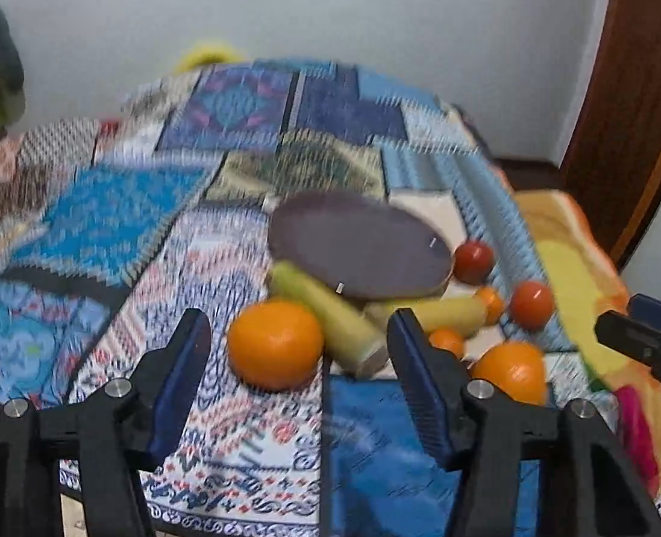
Prompt: How far is pixel <544, 20> from where the picture was taken? Roughly is fine.
Response: 142 centimeters

Prompt: How far off is pixel <78, 20> from whoever took this picture? Roughly is fine.
Response: 94 centimeters

Prompt: I'm wondering how far pixel <208, 412> is from pixel <140, 392>. Roughly is fine.
Response: 16 centimeters

